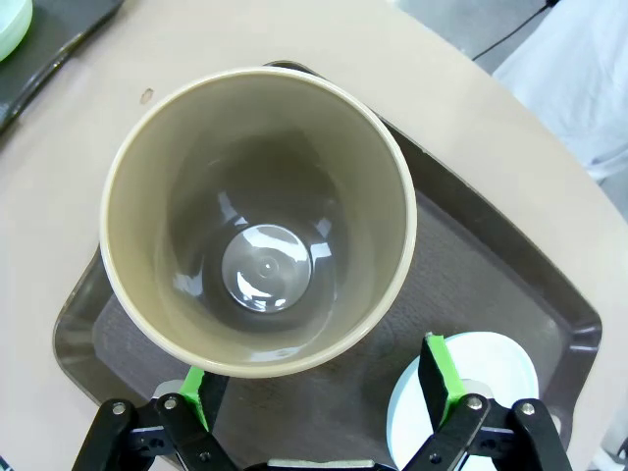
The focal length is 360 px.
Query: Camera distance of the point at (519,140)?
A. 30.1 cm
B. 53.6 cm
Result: A
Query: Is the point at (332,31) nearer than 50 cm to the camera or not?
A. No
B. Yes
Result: B
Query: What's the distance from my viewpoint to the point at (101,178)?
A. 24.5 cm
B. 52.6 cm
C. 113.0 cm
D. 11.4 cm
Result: A
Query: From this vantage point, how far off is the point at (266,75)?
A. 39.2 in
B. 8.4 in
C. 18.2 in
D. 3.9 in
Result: D
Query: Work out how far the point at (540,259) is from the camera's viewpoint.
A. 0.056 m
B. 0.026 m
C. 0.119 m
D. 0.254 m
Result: D
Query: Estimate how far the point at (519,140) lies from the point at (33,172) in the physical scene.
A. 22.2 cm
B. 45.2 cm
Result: B
